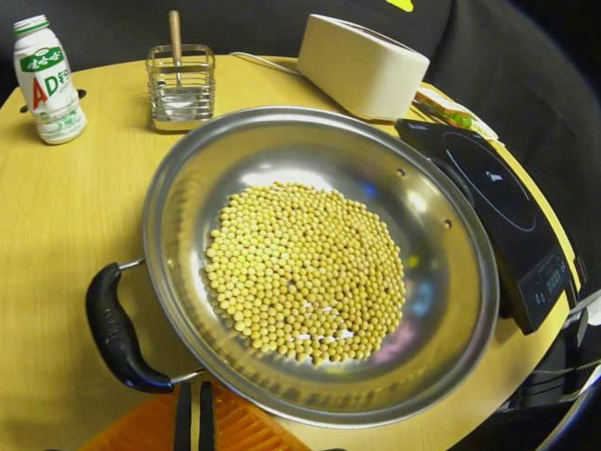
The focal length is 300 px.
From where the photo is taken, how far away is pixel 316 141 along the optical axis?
28.5cm

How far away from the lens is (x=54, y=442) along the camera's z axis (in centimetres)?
9.0

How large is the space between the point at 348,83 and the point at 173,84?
0.29 meters

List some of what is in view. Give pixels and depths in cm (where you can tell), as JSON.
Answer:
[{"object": "pot", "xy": [320, 259], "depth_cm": 24.7}, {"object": "induction cooktop", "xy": [495, 204]}, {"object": "square wire basket", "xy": [179, 87]}, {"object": "small white plastic bottle", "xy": [48, 81], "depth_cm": 19.2}, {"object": "smooth pale wood table", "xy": [20, 282], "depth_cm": 15.0}, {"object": "rounded cream toaster", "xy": [361, 65], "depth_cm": 39.5}]

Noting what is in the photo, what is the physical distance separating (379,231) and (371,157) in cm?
8.5

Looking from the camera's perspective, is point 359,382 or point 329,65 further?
point 329,65

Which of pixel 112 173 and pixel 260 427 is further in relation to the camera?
pixel 112 173

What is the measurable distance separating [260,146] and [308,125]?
0.174ft

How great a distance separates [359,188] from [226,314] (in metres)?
0.20

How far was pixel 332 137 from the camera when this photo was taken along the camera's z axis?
0.28m

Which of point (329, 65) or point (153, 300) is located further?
point (329, 65)

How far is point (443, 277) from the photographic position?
0.26 metres

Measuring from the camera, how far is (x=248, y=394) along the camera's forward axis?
0.11 m

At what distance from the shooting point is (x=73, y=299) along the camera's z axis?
164 millimetres

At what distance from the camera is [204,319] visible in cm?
17.0

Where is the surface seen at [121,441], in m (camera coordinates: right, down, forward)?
(-0.053, 0.086, 0.061)

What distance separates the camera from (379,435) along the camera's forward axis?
0.18m

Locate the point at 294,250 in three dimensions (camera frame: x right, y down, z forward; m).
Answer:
(-0.005, 0.023, 0.244)
